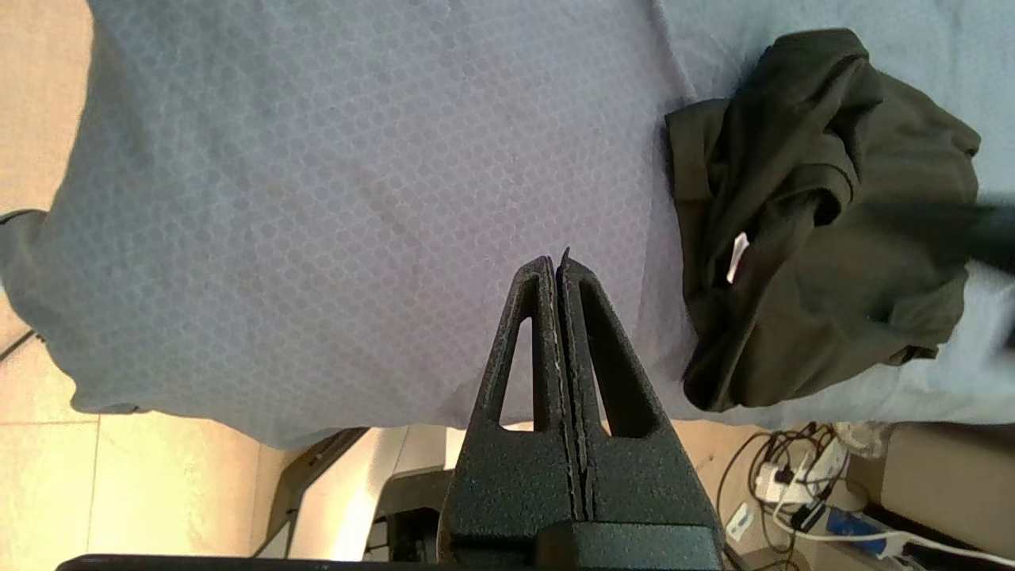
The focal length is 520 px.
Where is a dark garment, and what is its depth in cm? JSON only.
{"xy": [826, 296], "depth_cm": 35.4}
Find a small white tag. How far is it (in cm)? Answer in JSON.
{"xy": [741, 520], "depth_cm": 121.6}
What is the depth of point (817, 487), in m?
1.278
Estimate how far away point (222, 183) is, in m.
0.224
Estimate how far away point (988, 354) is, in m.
0.562
